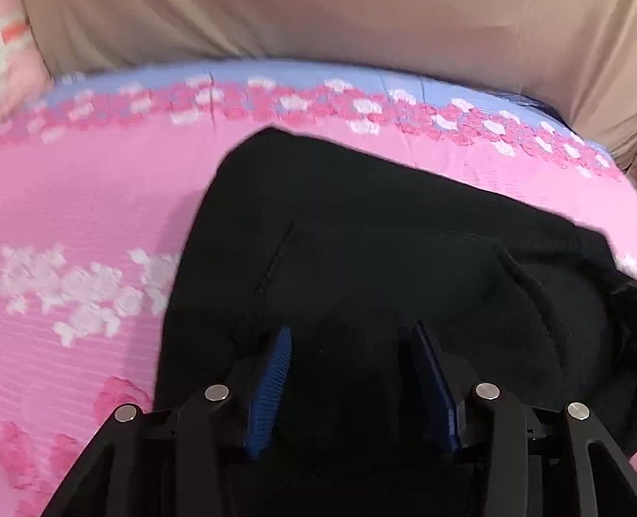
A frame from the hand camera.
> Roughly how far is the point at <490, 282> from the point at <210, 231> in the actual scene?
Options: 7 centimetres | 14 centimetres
14 centimetres
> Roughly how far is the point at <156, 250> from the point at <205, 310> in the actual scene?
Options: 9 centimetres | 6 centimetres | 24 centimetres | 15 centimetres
9 centimetres
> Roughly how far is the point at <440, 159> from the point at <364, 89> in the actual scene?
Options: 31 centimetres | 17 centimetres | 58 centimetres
17 centimetres
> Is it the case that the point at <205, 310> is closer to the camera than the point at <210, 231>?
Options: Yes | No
Yes
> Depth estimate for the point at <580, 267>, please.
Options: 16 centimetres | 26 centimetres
16 centimetres
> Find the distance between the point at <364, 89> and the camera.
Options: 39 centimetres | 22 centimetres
39 centimetres
